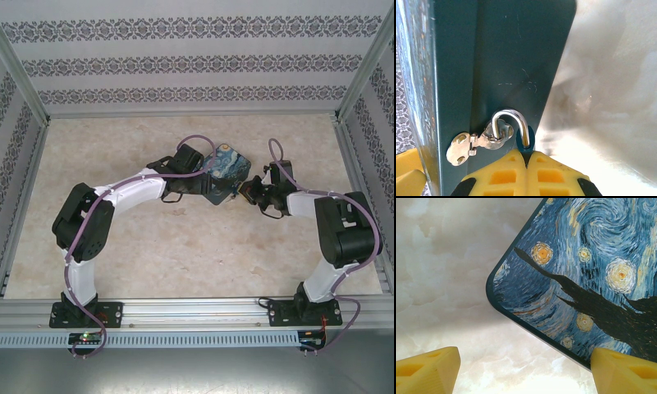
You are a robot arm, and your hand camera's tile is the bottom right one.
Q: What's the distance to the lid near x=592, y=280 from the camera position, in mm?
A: 147 millimeters
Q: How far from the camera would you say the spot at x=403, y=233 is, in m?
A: 0.144 meters
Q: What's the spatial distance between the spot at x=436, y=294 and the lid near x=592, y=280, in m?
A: 0.144 meters
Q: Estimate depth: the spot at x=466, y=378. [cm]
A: 14.6 centimeters
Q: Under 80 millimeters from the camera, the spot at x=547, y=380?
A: no
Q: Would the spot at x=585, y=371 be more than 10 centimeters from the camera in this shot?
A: yes
